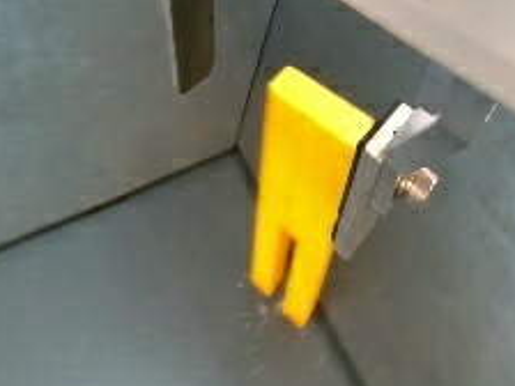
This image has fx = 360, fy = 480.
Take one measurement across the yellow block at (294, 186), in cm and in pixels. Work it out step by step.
Actual size ≈ 15.0 cm
Edges: (262, 291), (326, 87)
Size in the image = √((326 − 262)² + (291 − 87)²) = 214 px
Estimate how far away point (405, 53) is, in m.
0.28
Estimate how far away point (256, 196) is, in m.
0.35
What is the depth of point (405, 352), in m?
0.24
